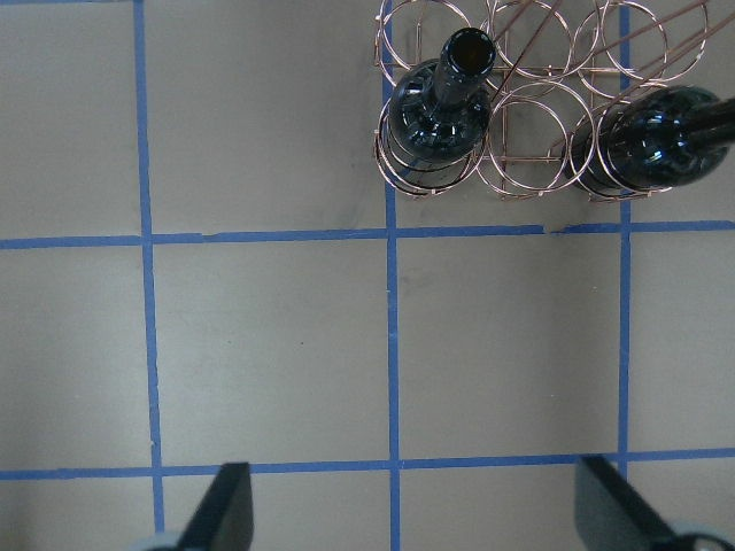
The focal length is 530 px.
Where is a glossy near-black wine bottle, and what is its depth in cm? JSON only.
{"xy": [440, 102], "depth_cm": 33.0}
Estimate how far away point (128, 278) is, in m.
0.532
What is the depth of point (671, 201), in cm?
53.5
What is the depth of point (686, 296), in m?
0.542
